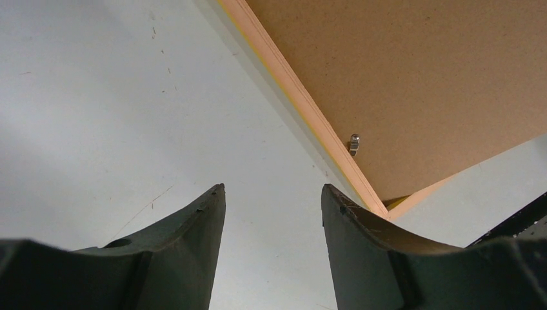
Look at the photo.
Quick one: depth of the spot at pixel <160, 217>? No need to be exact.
276 mm
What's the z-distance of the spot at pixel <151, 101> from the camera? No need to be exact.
238 mm
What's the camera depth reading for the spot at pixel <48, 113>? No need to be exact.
227 mm
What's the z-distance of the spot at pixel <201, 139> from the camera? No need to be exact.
257 mm
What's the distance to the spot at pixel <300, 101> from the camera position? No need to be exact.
256 mm
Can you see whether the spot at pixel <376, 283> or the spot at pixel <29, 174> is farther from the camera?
The spot at pixel <29, 174>
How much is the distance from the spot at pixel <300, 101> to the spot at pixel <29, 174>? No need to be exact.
248 mm
